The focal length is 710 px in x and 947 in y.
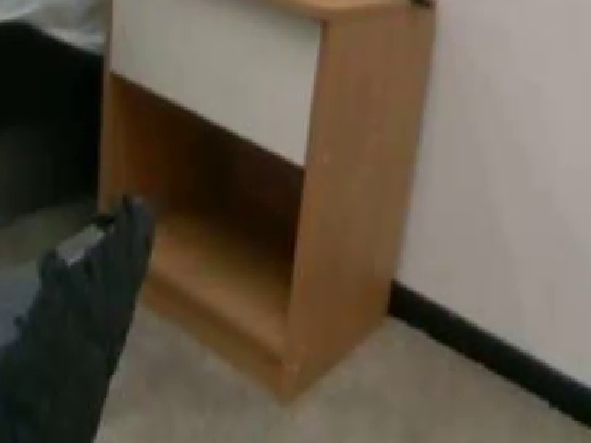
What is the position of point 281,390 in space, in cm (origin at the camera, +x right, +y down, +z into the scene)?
(-1.6, 18.3, 102.7)

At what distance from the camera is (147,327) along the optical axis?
3.680 ft

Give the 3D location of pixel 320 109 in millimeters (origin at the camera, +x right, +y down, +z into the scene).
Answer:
(36, -109, 923)

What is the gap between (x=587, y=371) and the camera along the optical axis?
107.5 cm

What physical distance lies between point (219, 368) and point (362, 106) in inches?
14.27

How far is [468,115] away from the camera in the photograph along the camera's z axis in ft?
3.735

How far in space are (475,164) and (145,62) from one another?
531 mm

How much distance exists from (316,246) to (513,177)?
34.7cm

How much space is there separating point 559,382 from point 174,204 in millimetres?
704

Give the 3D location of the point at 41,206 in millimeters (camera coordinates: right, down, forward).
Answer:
(-459, -21, 1360)

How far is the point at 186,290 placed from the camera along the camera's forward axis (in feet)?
3.648

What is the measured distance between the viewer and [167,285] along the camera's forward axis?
1131 mm

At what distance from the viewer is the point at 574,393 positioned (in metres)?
1.090

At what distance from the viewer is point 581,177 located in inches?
40.93

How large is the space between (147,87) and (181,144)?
0.650ft

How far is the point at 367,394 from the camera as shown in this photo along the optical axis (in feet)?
3.526

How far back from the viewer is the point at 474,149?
3.743 ft

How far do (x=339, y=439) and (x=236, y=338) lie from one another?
0.641 feet
